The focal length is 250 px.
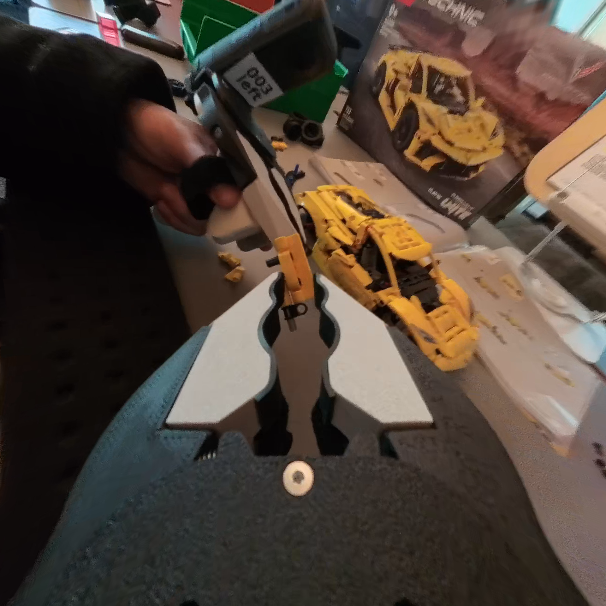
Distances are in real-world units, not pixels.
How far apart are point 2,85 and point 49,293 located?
13.8 centimetres

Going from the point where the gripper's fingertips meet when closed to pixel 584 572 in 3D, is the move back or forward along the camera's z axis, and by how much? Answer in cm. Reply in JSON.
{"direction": "forward", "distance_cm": 4.7}

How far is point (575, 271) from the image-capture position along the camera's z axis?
100.42 inches

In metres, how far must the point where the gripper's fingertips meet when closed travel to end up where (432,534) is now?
0.124

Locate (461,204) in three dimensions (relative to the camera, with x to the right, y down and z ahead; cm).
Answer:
(30.0, -18.7, 48.2)

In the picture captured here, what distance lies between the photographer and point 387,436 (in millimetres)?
62

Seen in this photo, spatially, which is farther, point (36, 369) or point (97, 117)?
point (97, 117)

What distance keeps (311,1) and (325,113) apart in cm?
48.0

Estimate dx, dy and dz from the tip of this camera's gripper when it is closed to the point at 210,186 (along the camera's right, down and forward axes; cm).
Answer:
(-6.1, -6.3, 1.7)

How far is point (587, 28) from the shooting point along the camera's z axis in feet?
9.099

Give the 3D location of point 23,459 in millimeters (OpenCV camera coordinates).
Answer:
(-134, 75, 122)

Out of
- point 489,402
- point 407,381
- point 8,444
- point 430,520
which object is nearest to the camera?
point 430,520

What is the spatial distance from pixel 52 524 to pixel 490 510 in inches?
6.78

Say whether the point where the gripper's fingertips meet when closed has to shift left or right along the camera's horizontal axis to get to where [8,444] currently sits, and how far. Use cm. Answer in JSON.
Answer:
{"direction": "left", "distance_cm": 14.3}

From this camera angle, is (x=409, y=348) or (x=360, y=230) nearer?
(x=409, y=348)

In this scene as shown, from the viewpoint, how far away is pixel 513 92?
0.389 m

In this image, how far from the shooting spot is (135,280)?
0.196 metres

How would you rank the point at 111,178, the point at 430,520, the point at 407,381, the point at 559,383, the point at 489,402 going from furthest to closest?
the point at 559,383 > the point at 489,402 > the point at 111,178 > the point at 407,381 > the point at 430,520

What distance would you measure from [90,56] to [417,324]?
1.032 feet

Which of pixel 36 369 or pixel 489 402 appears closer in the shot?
pixel 36 369

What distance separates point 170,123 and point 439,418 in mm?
239

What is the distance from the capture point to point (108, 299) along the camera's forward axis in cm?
18.0

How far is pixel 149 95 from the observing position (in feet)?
0.670

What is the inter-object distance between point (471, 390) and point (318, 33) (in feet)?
1.103

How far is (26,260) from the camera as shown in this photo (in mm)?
176

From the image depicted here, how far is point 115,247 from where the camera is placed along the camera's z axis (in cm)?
20.6

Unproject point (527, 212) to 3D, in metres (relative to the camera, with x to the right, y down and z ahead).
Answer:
(2.696, -1.083, 3.057)
